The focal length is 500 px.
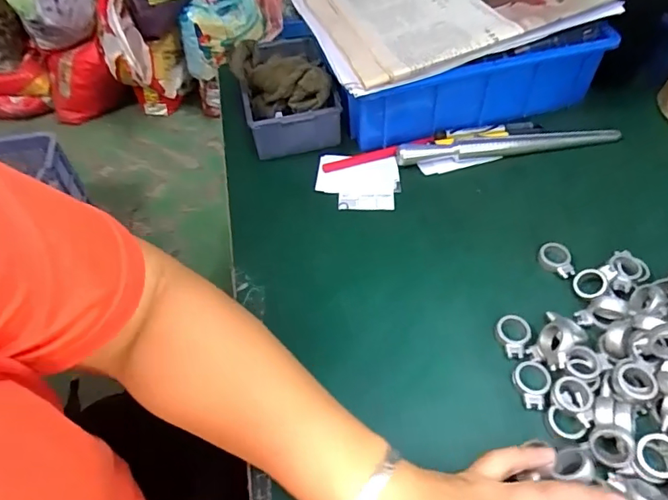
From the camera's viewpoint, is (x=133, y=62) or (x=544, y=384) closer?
(x=544, y=384)

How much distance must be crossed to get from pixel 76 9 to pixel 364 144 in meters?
1.81

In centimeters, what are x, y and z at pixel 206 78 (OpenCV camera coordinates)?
(-47.4, -63.9, 186.2)

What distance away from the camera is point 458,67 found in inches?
18.46

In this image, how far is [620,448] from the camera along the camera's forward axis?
322mm

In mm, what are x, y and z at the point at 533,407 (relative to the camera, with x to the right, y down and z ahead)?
(141, 111, 354)

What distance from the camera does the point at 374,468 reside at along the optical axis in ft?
0.92

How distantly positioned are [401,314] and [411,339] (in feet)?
0.08

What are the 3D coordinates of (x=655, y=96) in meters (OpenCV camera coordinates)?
(0.368, -0.176, 0.556)

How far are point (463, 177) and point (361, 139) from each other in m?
0.11

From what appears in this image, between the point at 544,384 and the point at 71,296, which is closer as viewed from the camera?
the point at 71,296

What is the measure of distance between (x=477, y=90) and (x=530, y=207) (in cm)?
13.3

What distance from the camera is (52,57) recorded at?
1.94m

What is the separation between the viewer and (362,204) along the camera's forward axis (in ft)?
1.61

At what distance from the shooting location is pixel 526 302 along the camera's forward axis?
411 mm

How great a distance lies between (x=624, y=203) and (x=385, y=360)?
289 millimetres

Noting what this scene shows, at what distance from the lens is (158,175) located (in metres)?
1.74

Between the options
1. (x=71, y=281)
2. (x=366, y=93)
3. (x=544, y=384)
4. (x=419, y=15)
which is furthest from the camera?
(x=419, y=15)

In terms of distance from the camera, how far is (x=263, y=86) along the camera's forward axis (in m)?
0.53

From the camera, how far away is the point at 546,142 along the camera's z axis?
517 millimetres

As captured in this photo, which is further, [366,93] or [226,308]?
[366,93]

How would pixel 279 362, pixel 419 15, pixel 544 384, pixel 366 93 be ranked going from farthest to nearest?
pixel 419 15
pixel 366 93
pixel 544 384
pixel 279 362

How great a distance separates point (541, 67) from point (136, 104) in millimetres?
1902
